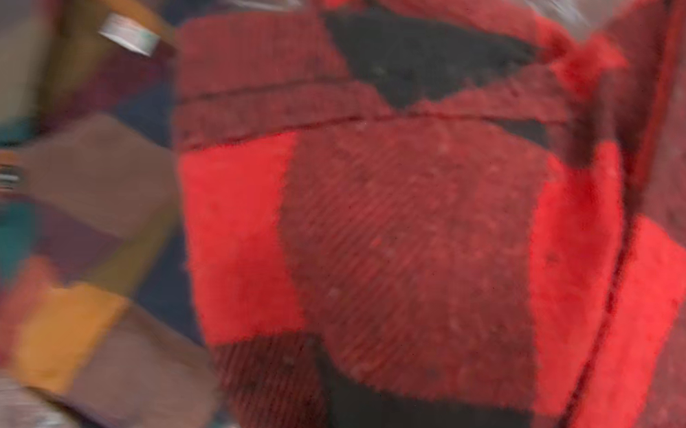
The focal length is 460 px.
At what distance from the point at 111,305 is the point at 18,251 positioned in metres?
0.048

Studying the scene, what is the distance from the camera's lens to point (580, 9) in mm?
365

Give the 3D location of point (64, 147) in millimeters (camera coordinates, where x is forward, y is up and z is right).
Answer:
(227, 29, -128)

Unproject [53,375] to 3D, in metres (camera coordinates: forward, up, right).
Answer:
(0.240, -0.074, -0.140)

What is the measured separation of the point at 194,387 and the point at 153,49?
0.578 ft

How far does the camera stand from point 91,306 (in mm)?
248

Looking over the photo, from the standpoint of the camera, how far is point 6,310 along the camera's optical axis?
0.243 metres

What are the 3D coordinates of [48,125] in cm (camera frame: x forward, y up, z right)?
(24.5, 4.2, -14.7)

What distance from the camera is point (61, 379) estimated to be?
24.0cm

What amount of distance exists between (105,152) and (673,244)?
234 mm

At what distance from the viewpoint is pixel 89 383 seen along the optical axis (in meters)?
0.239

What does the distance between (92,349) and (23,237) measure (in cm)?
6.1

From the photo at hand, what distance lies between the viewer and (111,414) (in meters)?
0.237

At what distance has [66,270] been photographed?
0.241 metres

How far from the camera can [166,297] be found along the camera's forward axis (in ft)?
0.835

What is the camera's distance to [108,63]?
0.876ft

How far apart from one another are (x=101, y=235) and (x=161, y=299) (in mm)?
43
